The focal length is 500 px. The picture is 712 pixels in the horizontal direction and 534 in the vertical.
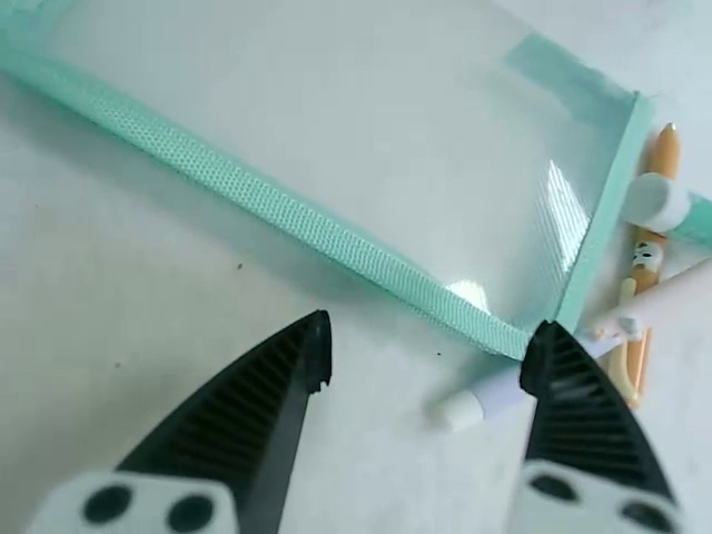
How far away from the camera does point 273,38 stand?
205mm

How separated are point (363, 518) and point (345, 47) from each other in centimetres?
18.1

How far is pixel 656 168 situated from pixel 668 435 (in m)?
0.115

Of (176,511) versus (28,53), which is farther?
(28,53)

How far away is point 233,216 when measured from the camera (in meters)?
0.178

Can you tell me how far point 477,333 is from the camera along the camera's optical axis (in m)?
0.176

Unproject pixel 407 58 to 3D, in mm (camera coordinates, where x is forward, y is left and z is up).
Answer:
(219, -18, 91)

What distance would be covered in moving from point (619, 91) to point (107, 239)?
0.236 metres

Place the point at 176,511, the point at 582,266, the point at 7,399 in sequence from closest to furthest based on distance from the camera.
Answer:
the point at 176,511 < the point at 7,399 < the point at 582,266

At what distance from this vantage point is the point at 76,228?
0.163 meters

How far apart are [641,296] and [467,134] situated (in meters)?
0.096

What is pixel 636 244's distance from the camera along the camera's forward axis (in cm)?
21.4

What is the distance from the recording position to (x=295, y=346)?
11.8cm

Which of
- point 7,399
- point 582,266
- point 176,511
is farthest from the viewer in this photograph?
point 582,266

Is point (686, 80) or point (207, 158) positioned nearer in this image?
point (207, 158)

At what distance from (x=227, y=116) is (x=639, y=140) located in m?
0.185

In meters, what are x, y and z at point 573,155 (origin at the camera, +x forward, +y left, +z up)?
(0.226, -0.093, 0.050)

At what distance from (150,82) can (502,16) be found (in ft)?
0.539

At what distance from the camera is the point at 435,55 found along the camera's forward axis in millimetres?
224

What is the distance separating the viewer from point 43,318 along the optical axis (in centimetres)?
15.3

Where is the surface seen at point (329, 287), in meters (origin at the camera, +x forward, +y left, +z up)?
(0.179, 0.013, -0.007)

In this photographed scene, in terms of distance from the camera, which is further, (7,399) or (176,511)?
(7,399)

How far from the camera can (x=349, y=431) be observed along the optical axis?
0.544 feet
